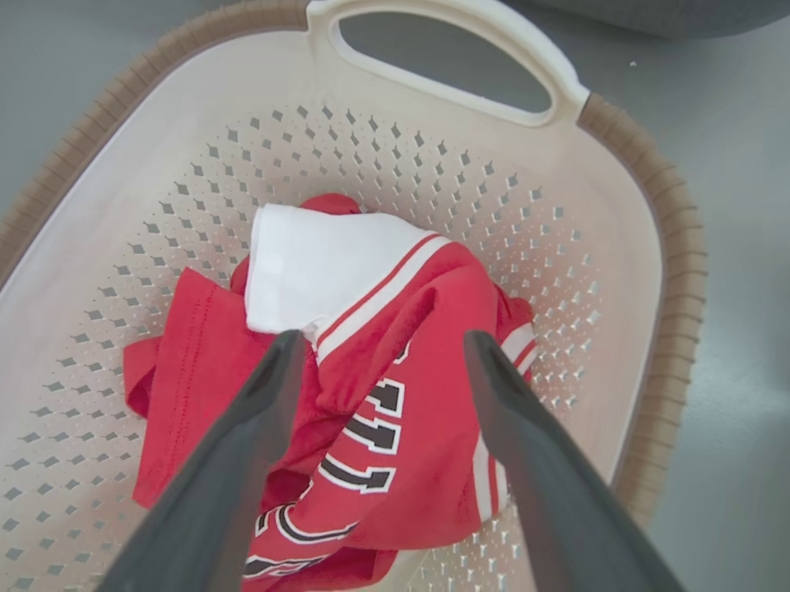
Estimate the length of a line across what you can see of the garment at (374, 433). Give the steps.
Real size ≈ 18.5 cm
Endpoints: (182, 275), (482, 523)
Size in pixels = √((482 - 182)² + (523 - 275)²) = 389 px
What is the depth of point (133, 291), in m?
0.209
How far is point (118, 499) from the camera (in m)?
0.232
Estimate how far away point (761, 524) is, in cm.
26.4
